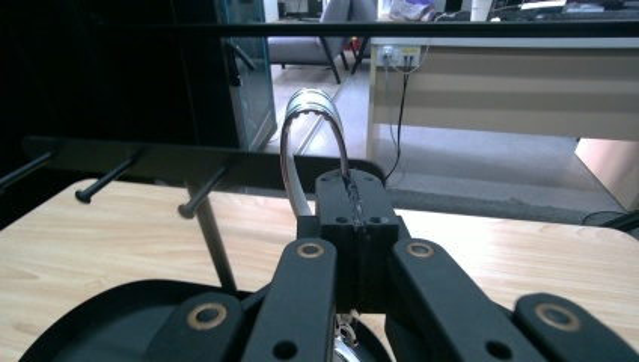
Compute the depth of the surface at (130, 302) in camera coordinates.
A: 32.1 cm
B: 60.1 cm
A

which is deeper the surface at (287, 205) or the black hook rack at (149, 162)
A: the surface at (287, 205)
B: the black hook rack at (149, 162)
A

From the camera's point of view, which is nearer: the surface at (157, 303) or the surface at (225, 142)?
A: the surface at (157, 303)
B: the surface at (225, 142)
A

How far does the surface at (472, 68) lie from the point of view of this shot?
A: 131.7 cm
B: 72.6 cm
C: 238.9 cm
A

